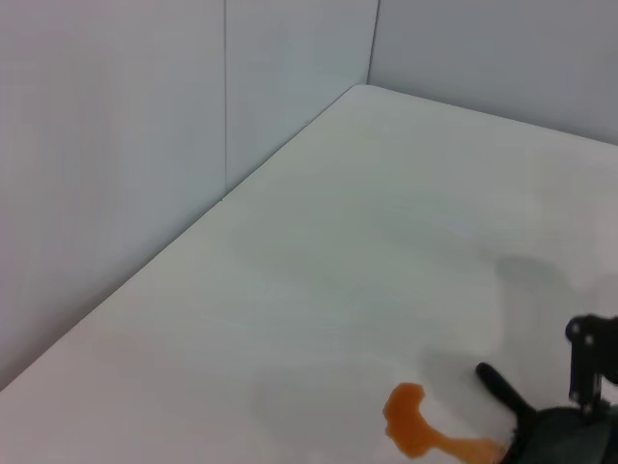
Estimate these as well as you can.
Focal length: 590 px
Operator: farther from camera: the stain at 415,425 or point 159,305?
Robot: Point 159,305
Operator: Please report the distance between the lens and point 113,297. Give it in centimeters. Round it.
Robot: 49 centimeters
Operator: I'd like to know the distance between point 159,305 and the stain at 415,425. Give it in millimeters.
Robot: 221 millimeters
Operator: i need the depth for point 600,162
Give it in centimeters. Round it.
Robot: 74 centimeters
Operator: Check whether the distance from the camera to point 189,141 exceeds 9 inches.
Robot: Yes
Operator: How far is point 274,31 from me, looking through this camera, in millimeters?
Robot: 590 millimeters
